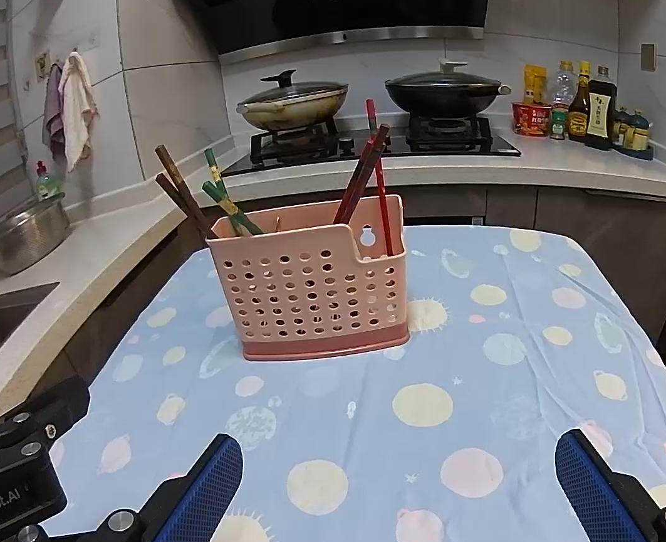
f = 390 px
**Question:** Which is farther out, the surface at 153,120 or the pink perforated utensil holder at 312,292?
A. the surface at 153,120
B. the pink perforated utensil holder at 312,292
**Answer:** A.

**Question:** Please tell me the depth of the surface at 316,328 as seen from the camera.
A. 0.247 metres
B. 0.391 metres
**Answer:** B.

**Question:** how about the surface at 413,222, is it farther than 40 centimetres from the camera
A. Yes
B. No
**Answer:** A.

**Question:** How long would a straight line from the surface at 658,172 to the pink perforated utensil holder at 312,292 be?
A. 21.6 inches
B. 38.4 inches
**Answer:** B.

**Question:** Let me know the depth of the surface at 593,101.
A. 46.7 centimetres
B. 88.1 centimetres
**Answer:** B.

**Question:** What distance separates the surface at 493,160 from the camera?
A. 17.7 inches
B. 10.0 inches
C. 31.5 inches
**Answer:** C.

